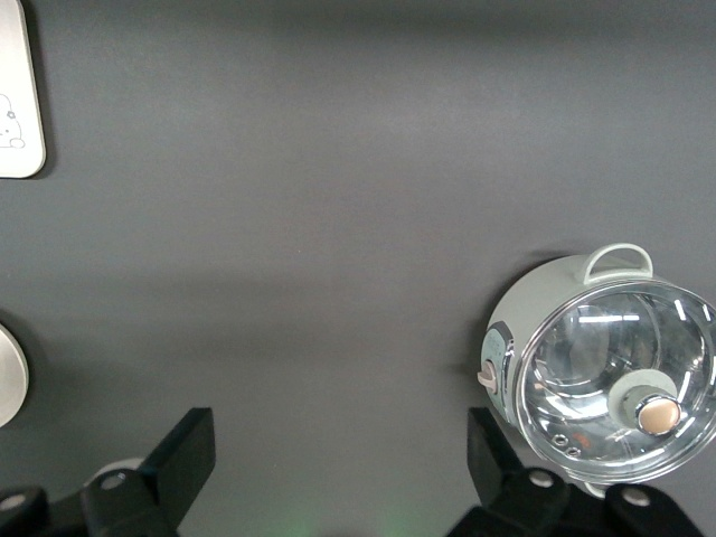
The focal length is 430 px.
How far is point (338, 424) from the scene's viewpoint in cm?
62.4

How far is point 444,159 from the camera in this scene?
0.533 meters

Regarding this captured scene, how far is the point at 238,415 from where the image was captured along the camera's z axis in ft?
2.041

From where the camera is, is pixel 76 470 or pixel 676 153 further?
pixel 76 470

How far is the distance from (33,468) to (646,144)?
96.4 centimetres

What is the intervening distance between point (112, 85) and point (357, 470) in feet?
2.004

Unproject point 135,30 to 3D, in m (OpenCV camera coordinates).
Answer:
(-0.264, -0.281, 0.502)

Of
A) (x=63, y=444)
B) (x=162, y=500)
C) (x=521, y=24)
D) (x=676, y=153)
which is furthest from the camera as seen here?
(x=63, y=444)

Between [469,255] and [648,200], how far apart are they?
234 mm

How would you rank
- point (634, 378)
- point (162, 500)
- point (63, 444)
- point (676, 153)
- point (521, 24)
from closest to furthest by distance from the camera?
point (162, 500)
point (634, 378)
point (521, 24)
point (676, 153)
point (63, 444)

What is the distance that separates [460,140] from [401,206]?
0.352ft

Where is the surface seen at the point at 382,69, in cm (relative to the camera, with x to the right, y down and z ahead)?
(2.5, -23.7, 51.0)

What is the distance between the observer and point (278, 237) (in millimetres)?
559

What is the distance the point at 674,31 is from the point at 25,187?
2.659ft

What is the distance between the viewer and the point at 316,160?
1.755ft

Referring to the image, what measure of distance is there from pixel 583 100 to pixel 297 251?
39.6cm

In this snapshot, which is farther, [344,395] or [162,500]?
[344,395]

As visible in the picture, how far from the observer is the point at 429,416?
61.9 cm

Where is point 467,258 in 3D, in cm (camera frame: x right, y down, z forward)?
(13.8, -1.5, 56.3)

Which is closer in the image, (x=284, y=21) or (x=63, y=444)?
(x=284, y=21)

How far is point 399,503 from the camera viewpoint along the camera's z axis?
0.655 m

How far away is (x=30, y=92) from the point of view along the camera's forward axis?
0.515 metres

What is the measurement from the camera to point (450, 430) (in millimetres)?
624
